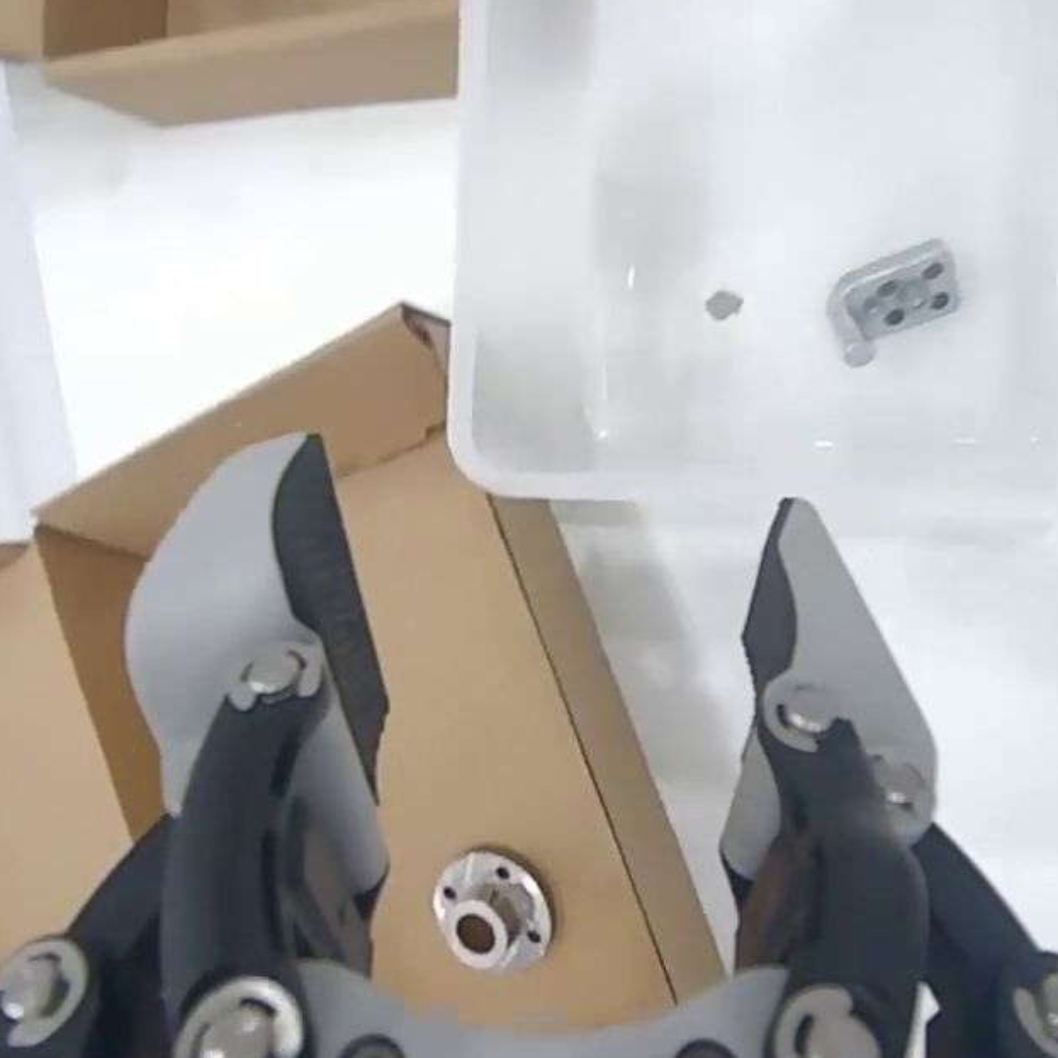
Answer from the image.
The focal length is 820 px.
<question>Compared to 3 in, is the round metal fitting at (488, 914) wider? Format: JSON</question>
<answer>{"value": false}</answer>
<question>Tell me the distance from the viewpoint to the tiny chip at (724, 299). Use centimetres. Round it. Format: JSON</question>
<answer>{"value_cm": 30}</answer>
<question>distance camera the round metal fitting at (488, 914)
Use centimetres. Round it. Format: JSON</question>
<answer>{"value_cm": 33}</answer>
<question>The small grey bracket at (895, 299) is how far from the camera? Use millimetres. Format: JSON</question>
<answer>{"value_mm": 280}</answer>
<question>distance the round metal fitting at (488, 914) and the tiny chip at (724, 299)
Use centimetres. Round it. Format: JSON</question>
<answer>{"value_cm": 26}</answer>
